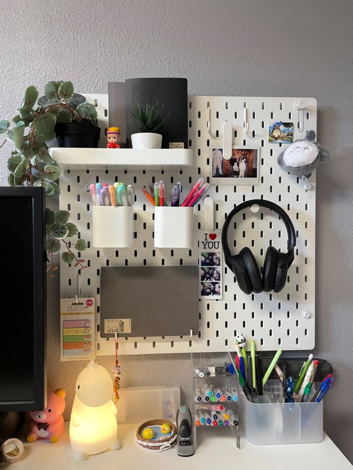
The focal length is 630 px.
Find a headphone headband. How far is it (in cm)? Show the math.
Position in the image: (263, 205)
Endpoints: (224, 222), (292, 224)
Size in the image = sqrt((292 - 224)^2 + (224 - 222)^2) = 68 px
True size ≈ 14.6 cm
Depth = focal length * true size / size in the image = 630 * 14.6 / 68 = 135.3 cm
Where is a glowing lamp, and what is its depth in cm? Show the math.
Position in the image: (93, 413)
Endpoints: (91, 454), (93, 361)
Size in the image = sqrt((93 - 91)^2 + (454 - 361)^2) = 93 px
True size ≈ 18.9 cm
Depth = focal length * true size / size in the image = 630 * 18.9 / 93 = 128.0 cm
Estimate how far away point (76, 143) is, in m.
1.272
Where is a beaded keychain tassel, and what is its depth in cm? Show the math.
Position in the image: (116, 371)
Endpoints: (115, 331), (116, 402)
Size in the image = sqrt((116 - 115)^2 + (402 - 331)^2) = 71 px
True size ≈ 14.9 cm
Depth = focal length * true size / size in the image = 630 * 14.9 / 71 = 132.2 cm
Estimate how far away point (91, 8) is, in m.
1.352
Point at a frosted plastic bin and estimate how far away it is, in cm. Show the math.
Position in the image: (281, 419)
Endpoints: (241, 415), (322, 424)
Size in the image = sqrt((322 - 241)^2 + (424 - 415)^2) = 81 px
True size ≈ 16.8 cm
Depth = focal length * true size / size in the image = 630 * 16.8 / 81 = 130.7 cm
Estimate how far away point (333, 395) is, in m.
1.426
